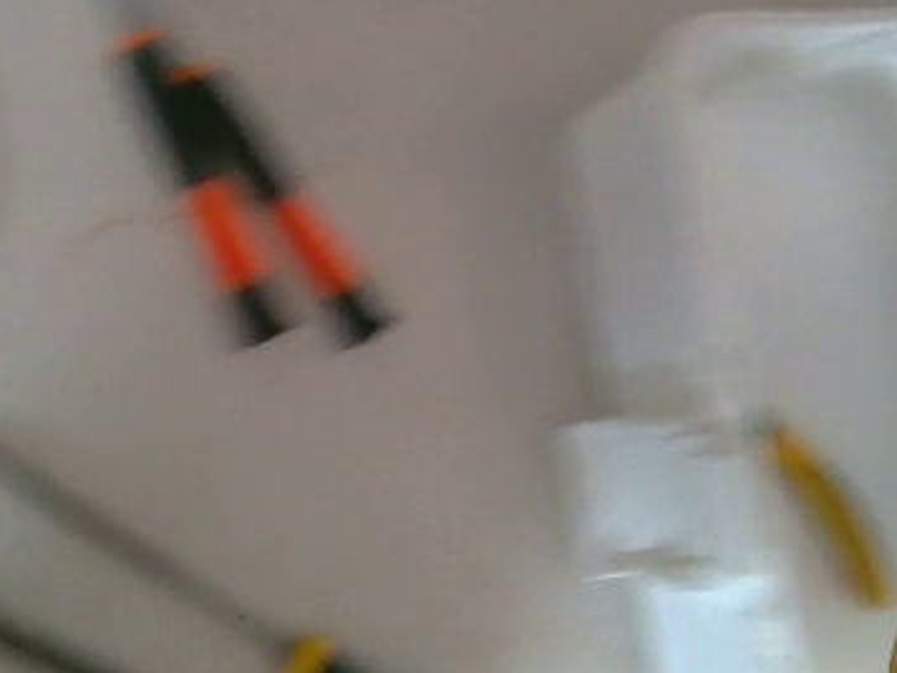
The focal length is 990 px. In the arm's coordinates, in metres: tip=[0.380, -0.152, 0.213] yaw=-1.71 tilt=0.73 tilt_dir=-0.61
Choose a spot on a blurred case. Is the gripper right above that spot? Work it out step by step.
Blurred case: pixel (754, 248)
Spot straight below the gripper: (130, 523)
Gap right in the picture ~ 0.210 m
Gap up in the picture ~ 0.087 m
Picture right, in the arm's axes = (cos(yaw), sin(yaw)) = (cos(-1.71), sin(-1.71)) = (-0.139, -0.990)
Picture up, in the arm's axes = (-sin(yaw), cos(yaw)) = (0.990, -0.139)
Move = gap right * picture right + gap up * picture up = 0.210 * (-0.139, -0.990) + 0.087 * (0.990, -0.139) = (0.057, -0.220) m
Goal = tip + move = (0.380, -0.152) + (0.057, -0.220) = (0.437, -0.372) m
Distance to move = sqrt(0.057**2 + (-0.220)**2) = 0.227 m
Lined up (within 0.02 m)? 0.227 >= 0.02, so no
